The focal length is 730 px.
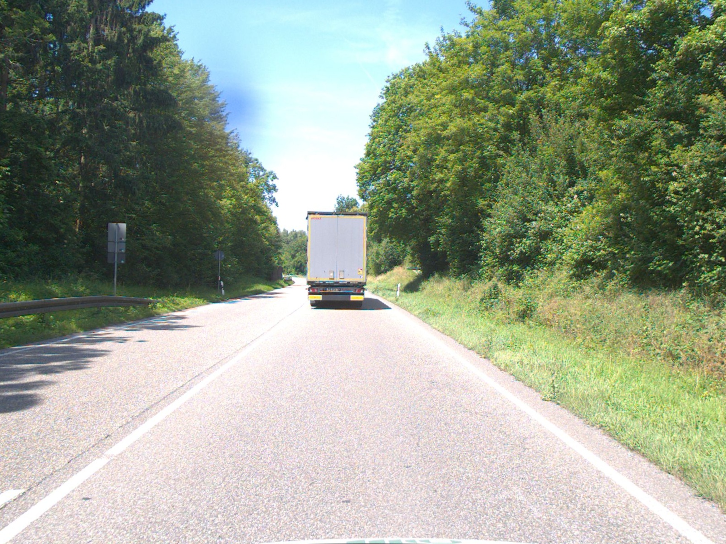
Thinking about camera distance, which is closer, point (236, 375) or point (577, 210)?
point (236, 375)

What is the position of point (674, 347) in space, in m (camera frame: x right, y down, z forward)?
(5.61, 1.30, 13.16)

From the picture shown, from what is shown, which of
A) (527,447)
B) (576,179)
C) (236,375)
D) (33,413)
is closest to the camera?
(527,447)

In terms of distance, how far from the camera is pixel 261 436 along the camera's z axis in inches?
271

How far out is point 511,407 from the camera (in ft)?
28.7

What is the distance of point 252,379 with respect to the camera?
10654 mm

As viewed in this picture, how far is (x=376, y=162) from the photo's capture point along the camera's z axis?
57.8 m

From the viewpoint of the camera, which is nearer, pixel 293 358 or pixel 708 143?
pixel 293 358

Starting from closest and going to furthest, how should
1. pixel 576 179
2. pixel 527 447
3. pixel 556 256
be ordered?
1. pixel 527 447
2. pixel 556 256
3. pixel 576 179

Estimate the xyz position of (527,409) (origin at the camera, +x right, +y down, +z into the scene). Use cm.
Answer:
(193, 154, 859)

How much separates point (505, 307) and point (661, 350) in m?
14.6

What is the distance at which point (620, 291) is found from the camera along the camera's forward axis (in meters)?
19.2

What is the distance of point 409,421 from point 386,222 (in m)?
50.5

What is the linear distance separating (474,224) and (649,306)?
25557 millimetres

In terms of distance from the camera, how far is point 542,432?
24.1 feet

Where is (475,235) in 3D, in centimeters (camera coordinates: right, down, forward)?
(589, -180, 3820)

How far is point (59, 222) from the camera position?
29599 mm

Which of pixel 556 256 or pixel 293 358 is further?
pixel 556 256

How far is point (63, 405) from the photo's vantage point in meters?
8.43

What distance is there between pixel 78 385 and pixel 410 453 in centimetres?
553

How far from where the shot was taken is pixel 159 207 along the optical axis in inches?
1564

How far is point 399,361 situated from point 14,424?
7.11m

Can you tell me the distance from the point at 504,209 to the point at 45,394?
23.7 m
